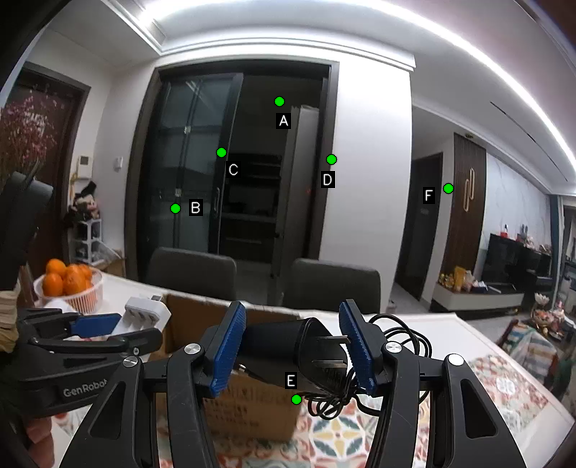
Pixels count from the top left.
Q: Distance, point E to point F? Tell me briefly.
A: ~2.9 m
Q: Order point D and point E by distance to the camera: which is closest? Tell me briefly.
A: Point E is closest.
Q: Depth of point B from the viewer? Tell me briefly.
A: The camera is 1.5 m from point B.
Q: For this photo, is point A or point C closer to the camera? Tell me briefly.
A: The nearer one is point C.
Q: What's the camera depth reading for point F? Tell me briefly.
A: 2.2 m, roughly.
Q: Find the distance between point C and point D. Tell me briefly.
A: Looks like 0.8 m.
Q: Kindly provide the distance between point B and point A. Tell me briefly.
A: Close to 1.8 m.
